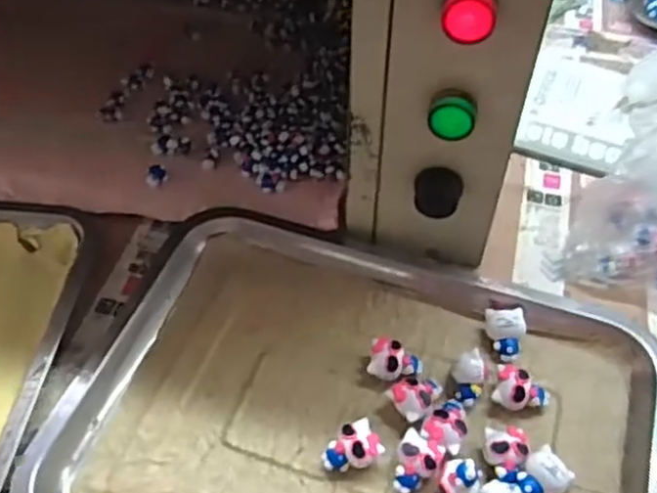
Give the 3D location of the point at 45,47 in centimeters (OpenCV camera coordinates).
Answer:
(-27.6, -19.4, 69.2)

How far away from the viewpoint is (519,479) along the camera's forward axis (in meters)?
0.416

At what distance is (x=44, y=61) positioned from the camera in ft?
2.220

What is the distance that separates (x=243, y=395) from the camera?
46.4 cm

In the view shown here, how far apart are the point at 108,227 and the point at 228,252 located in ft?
0.330

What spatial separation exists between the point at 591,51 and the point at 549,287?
0.291 m

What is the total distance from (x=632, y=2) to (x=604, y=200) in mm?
318

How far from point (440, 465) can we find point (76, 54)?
1.683 feet

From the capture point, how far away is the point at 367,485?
427 mm

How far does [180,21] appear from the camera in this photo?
2.316 ft

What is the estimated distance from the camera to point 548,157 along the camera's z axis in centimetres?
60.8

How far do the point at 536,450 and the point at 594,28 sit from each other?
46.9 centimetres

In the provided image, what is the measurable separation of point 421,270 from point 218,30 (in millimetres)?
333

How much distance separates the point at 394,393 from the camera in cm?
44.8

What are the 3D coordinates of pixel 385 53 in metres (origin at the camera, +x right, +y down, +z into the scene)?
(0.033, -0.111, 0.408)

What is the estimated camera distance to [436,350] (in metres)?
0.487

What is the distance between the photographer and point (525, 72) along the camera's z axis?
39.6 cm

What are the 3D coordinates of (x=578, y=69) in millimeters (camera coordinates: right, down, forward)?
(233, -165, 668)
